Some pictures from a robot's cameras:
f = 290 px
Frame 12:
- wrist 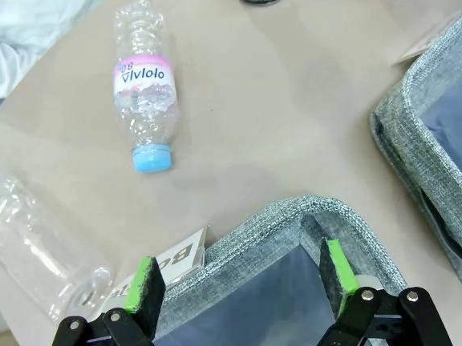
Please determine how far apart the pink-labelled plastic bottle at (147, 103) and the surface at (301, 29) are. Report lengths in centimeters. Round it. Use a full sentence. A string stretched from the pink-labelled plastic bottle at (147, 103) to the surface at (301, 29) would measure 17 centimetres.
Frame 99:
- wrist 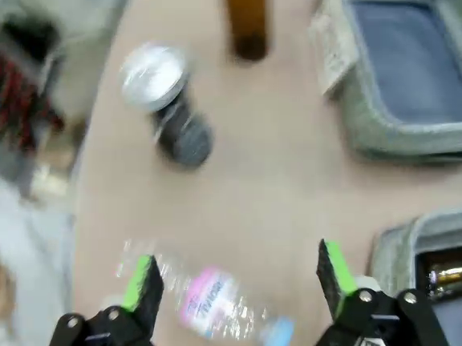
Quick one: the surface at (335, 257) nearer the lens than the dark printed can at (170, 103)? yep
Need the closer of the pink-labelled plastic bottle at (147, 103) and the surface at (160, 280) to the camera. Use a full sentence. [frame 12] For the pink-labelled plastic bottle at (147, 103) versus the surface at (160, 280), closer to the camera is the surface at (160, 280).
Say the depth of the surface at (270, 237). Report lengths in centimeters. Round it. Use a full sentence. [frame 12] The camera sees the surface at (270, 237) at a depth of 17 centimetres.
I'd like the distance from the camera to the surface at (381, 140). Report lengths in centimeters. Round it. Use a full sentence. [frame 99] The z-distance from the camera to the surface at (381, 140) is 23 centimetres.
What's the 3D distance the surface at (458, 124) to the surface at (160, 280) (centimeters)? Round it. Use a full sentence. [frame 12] The real-world distance between the surface at (458, 124) and the surface at (160, 280) is approximately 29 centimetres.
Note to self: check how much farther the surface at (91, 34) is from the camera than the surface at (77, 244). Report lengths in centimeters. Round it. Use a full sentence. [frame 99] Relative to the camera, the surface at (91, 34) is deeper than the surface at (77, 244) by 129 centimetres.
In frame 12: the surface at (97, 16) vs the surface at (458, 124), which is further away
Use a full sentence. Of the two, the surface at (97, 16) and the surface at (458, 124), the farther is the surface at (97, 16).
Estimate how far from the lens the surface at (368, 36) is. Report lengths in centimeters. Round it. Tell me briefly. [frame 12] The depth at the surface at (368, 36) is 25 centimetres.
